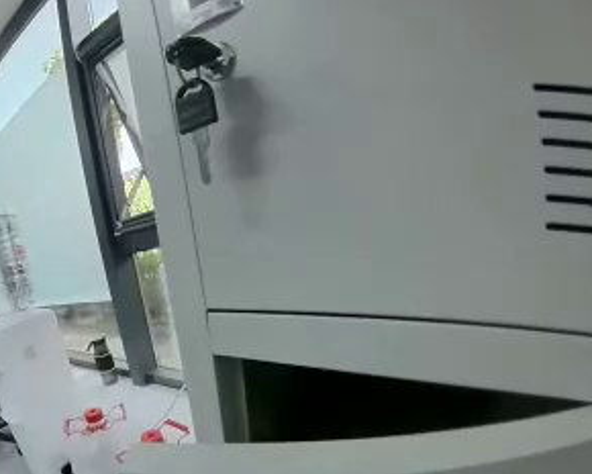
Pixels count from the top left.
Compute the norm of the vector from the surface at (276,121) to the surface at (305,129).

Approximately 1.5 centimeters

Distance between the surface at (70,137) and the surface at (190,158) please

Approximately 151.2 centimeters

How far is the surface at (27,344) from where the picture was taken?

Approximately 78.4 centimeters

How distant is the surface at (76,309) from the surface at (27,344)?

Approximately 76.6 centimeters

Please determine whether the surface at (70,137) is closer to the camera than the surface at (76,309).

Yes

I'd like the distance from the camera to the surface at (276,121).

Approximately 16.3 centimeters

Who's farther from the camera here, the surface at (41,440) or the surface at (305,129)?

The surface at (41,440)

